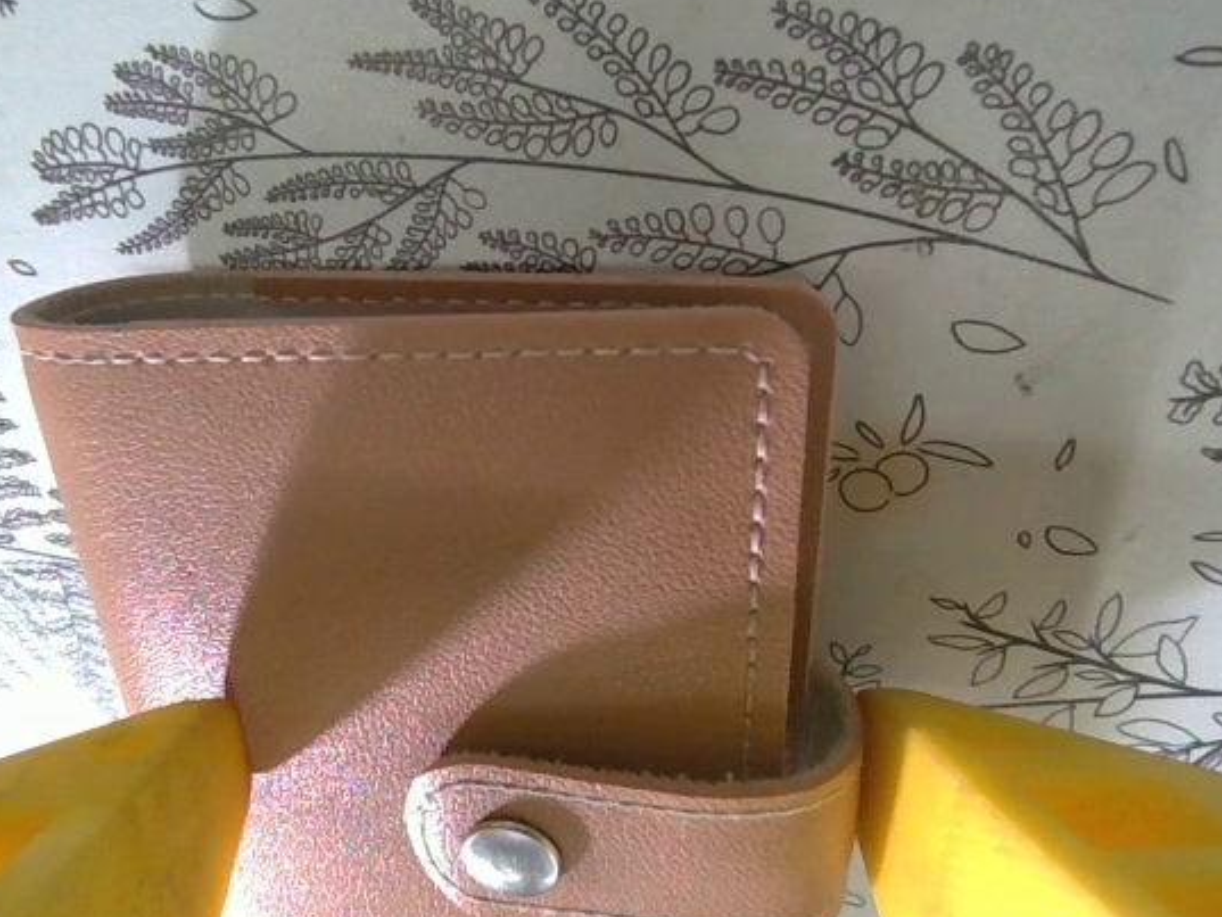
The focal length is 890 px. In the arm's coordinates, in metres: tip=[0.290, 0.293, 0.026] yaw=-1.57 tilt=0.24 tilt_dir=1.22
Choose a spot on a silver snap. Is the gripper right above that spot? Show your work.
Silver snap: at (510, 858)
Where the gripper would land: (548, 738)
Error right in the picture ≈ -0.002 m
Error up in the picture ≈ -0.006 m
Picture right, in the arm's axes = (cos(yaw), sin(yaw)) = (cos(-1.57), sin(-1.57)) = (0.001, -1.000)
Picture up, in the arm's axes = (-sin(yaw), cos(yaw)) = (1.000, 0.001)
Move = error right × picture right + error up × picture up = -0.002 × (0.001, -1.000) + (-0.006) × (1.000, 0.001) = (-0.006, 0.002) m
New position = tip + move = (0.290, 0.293) + (-0.006, 0.002) = (0.284, 0.295) m
Length of the move = √((-0.006)² + 0.002²) = 0.006 m
Lined up (within 0.02 m)? 0.006 < 0.02, so yes
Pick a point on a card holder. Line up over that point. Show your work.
Card holder: at (485, 581)
Where the gripper would land: (548, 738)
Error right in the picture ≈ -0.005 m
Error up in the picture ≈ 0.022 m
Picture right, in the arm's axes = (cos(yaw), sin(yaw)) = (cos(-1.57), sin(-1.57)) = (0.001, -1.000)
Picture up, in the arm's axes = (-sin(yaw), cos(yaw)) = (1.000, 0.001)
Move = error right × picture right + error up × picture up = -0.005 × (0.001, -1.000) + 0.022 × (1.000, 0.001) = (0.022, 0.005) m
New position = tip + move = (0.290, 0.293) + (0.022, 0.005) = (0.312, 0.298) m
Length of the move = √(0.022² + 0.005²) = 0.023 m
Lined up before moving (within 0.02 m)? 0.023 ≥ 0.02, so no
